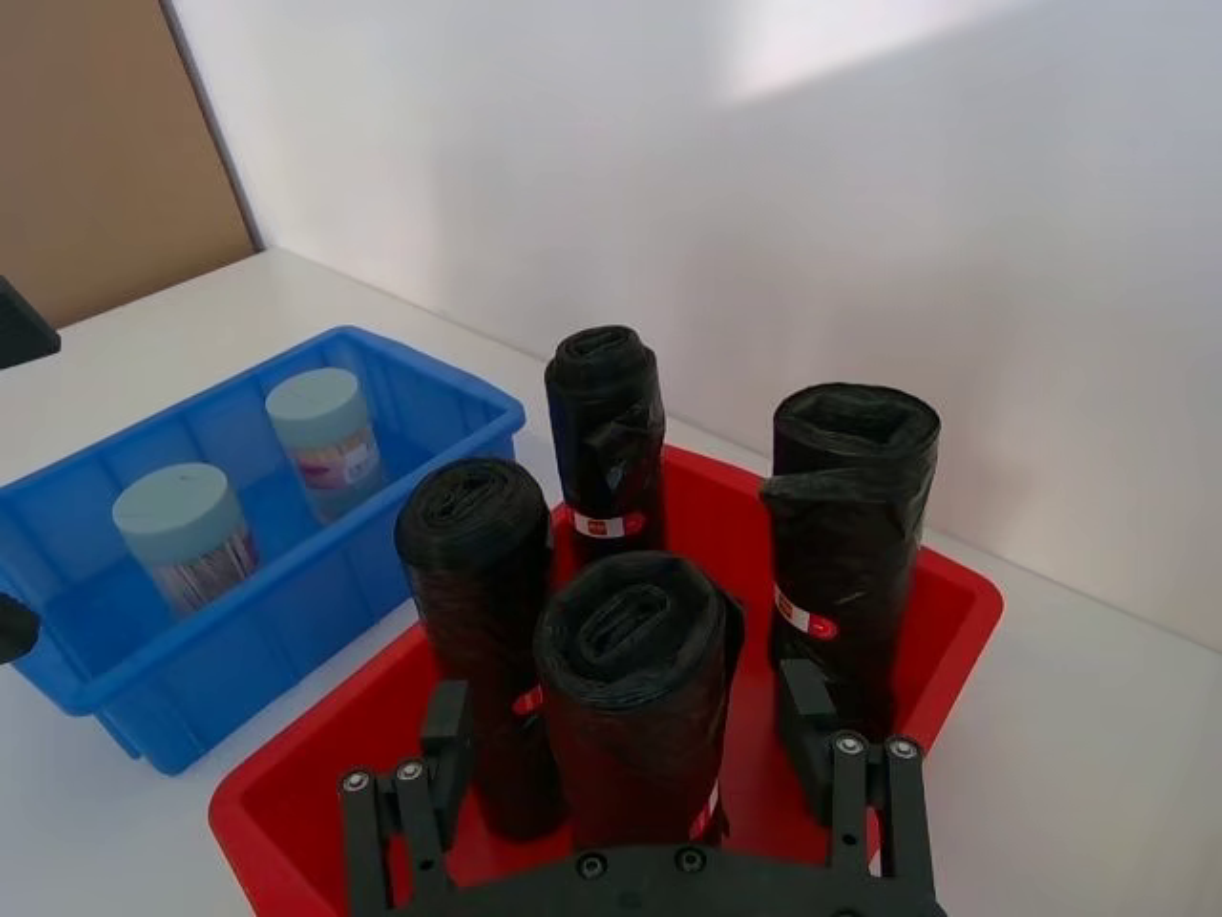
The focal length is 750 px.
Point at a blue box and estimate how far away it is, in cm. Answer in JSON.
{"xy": [172, 686], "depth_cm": 30.3}
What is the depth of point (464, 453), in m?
0.377
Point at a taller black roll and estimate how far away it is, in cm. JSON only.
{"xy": [854, 447], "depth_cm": 21.3}
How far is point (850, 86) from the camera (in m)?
0.319
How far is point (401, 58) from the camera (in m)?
0.501
